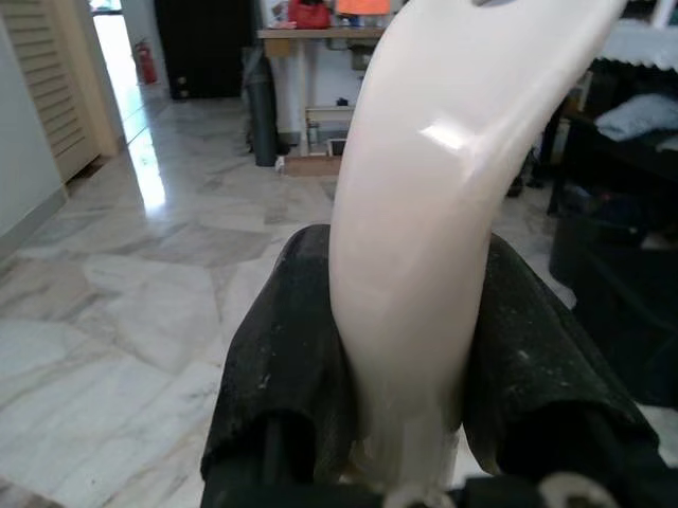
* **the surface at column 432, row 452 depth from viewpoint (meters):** 0.07
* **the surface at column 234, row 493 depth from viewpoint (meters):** 0.06
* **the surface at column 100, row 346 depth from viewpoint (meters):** 1.19
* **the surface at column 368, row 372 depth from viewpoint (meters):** 0.06
